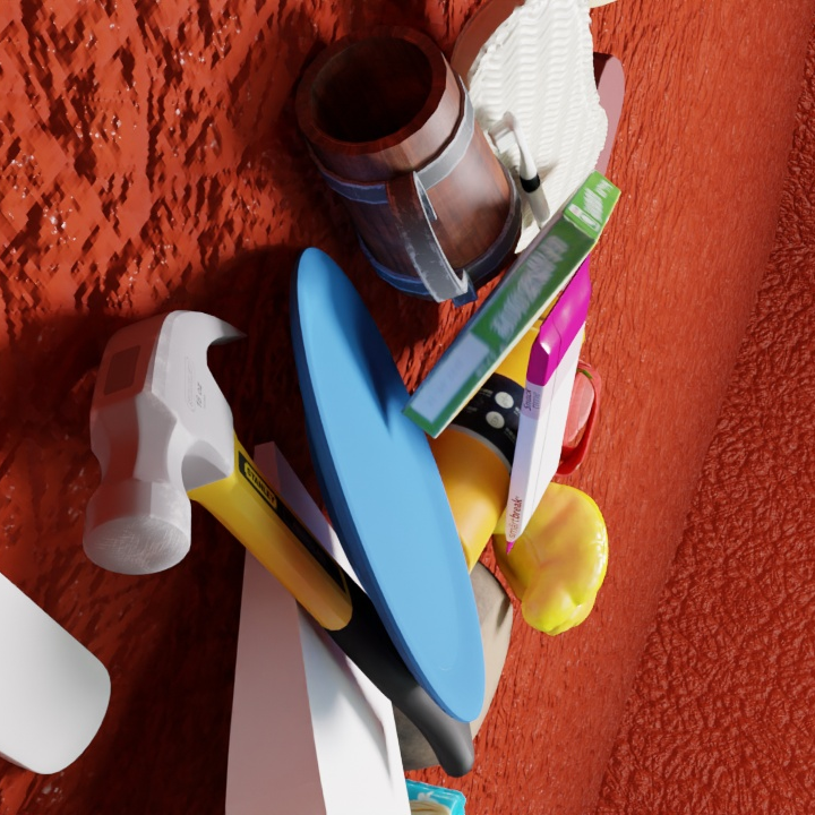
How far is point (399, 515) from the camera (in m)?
0.466
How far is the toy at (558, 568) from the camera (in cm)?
81.4
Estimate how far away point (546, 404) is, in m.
0.598
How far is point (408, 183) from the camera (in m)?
0.427
